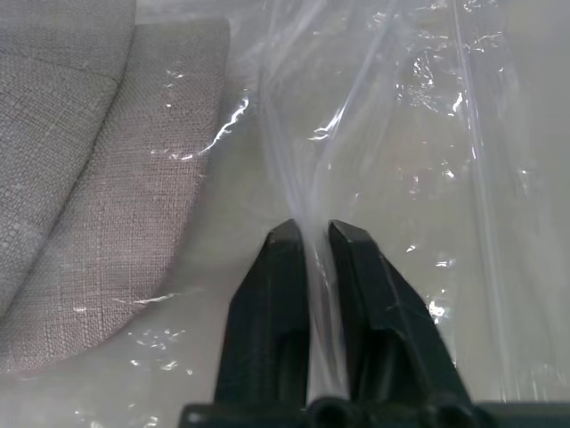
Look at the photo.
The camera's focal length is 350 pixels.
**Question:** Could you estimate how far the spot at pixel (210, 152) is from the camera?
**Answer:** Estimated at 103 millimetres.

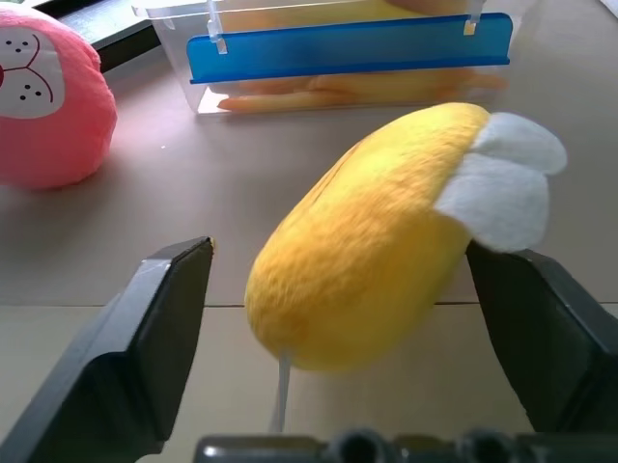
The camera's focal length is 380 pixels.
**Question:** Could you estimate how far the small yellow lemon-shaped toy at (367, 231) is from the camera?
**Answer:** Estimated at 80 millimetres.

